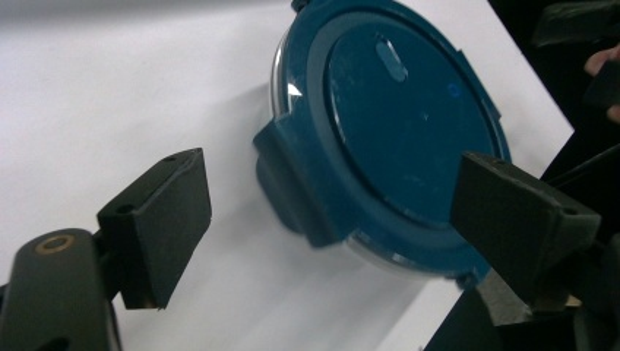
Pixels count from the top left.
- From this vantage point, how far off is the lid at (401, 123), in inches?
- approximately 5.7 inches
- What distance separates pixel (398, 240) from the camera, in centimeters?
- approximately 12.2 centimeters
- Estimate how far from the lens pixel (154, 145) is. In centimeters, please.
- approximately 15.5 centimeters
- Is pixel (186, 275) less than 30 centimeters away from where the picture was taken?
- yes
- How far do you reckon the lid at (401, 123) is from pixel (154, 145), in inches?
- approximately 4.7 inches
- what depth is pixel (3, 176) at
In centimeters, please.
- approximately 12.3 centimeters
